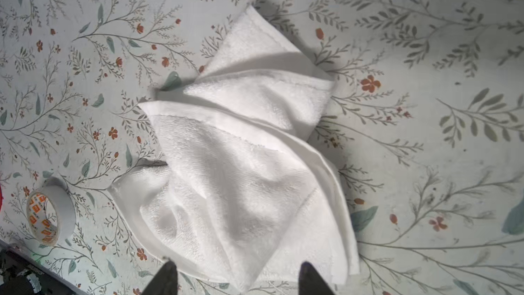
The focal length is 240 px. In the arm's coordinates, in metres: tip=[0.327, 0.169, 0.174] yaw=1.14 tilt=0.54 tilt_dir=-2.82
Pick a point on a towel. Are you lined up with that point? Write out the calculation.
Towel: at (241, 210)
Where the gripper would land: (290, 187)
Gap right in the picture ≈ -0.044 m
Gap up in the picture ≈ -0.021 m
Picture right, in the arm's axes = (cos(yaw), sin(yaw)) = (cos(1.14), sin(1.14)) = (0.418, 0.909)
Picture up, in the arm's axes = (-sin(yaw), cos(yaw)) = (-0.909, 0.418)
Move = gap right × picture right + gap up × picture up = -0.044 × (0.418, 0.909) + (-0.021) × (-0.909, 0.418) = (0.001, -0.049) m
Target = tip + move = (0.327, 0.169) + (0.001, -0.049) = (0.328, 0.120) m
Distance to move = √(0.001² + (-0.049)²) = 0.049 m
Lined up (within 0.02 m)? 0.049 ≥ 0.02, so no
